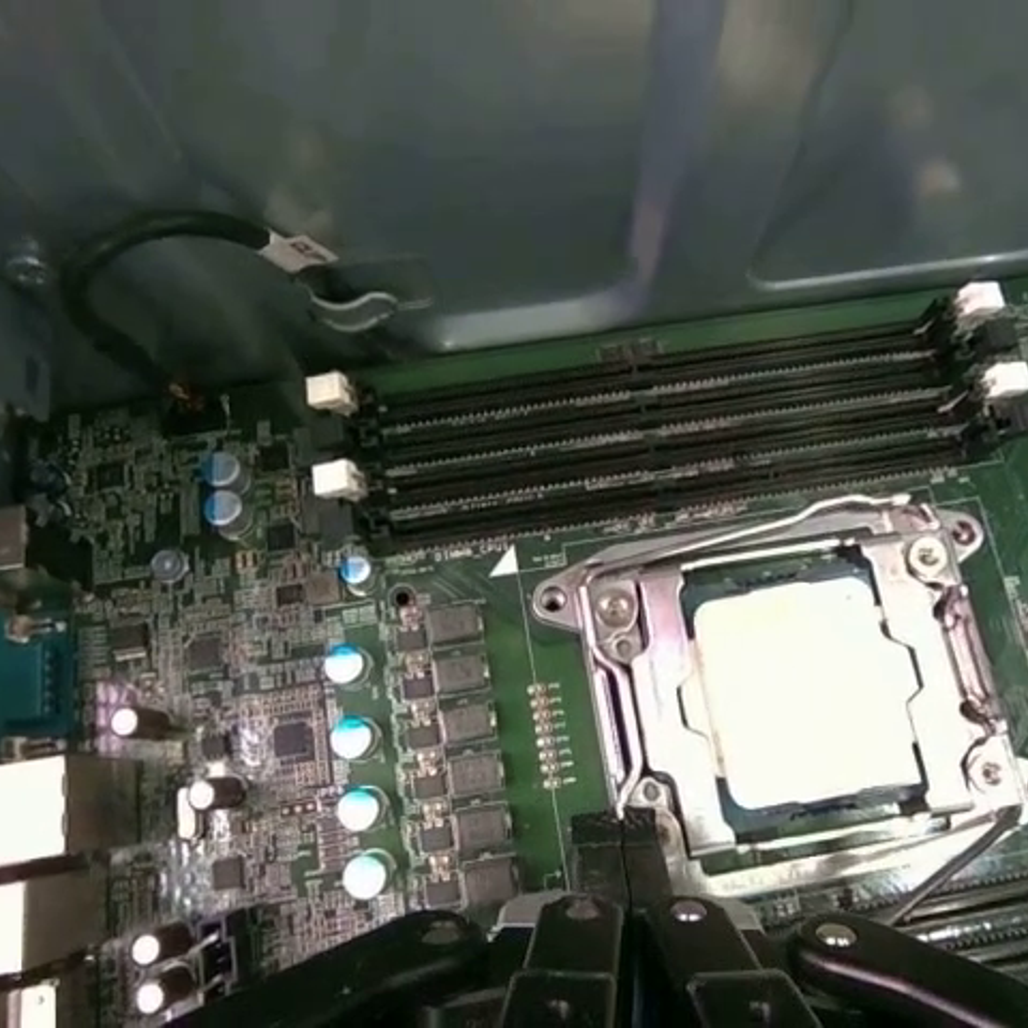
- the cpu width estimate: 0.045m.
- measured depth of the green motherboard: 0.174m.
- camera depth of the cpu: 0.173m.
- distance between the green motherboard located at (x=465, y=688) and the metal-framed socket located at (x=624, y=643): 0.034m.
